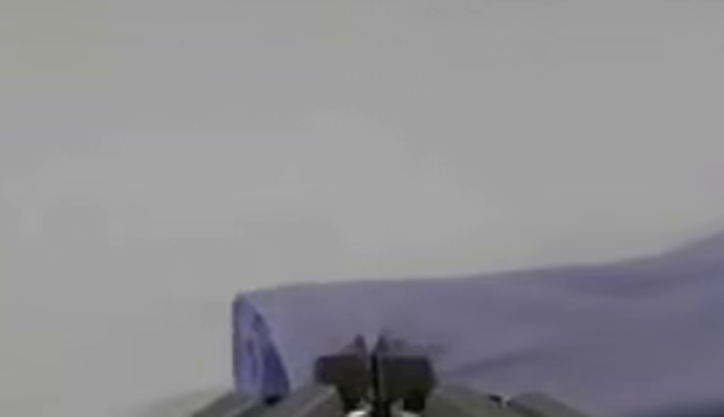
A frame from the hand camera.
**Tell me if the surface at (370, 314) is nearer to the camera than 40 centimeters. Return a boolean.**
true

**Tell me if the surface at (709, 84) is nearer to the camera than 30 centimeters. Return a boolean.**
false

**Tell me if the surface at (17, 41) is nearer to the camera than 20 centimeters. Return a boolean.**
false

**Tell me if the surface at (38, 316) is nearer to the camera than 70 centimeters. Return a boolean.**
true

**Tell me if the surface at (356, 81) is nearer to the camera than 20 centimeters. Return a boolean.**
false

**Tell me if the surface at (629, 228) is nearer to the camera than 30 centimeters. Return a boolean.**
false

